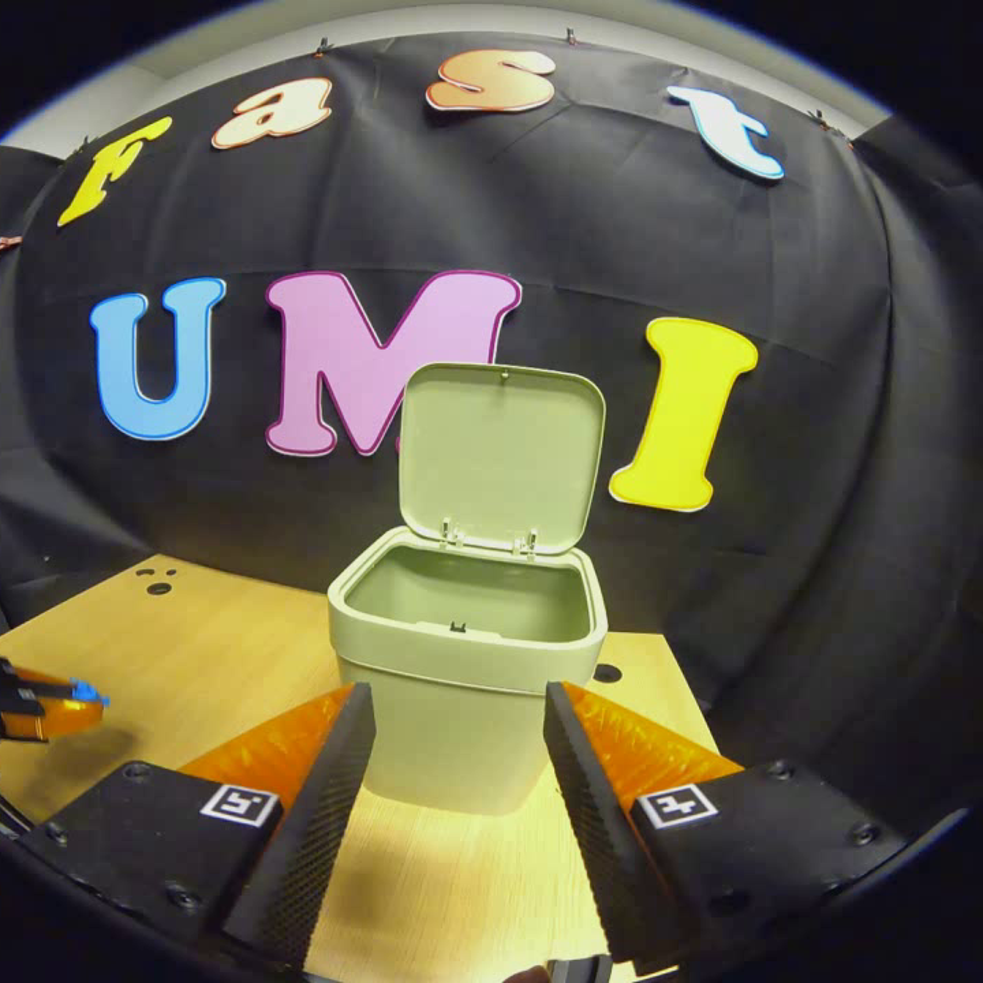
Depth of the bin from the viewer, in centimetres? 26.6 cm.
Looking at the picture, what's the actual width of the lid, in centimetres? 19.7 cm.
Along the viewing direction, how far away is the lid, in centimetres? 42.0 cm.
